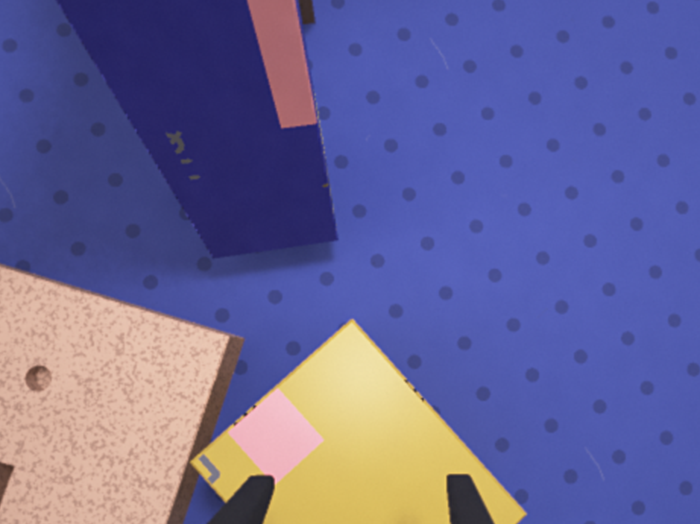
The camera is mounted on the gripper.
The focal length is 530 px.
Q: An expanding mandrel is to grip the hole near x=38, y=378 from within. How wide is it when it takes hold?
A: About 8 mm.
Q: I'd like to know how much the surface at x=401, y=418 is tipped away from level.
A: About 0°.
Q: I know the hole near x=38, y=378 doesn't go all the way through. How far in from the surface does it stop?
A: About 6 mm.
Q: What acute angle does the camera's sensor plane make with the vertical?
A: About 80°.
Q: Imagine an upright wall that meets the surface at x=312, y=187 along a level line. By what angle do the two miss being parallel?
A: About 21°.
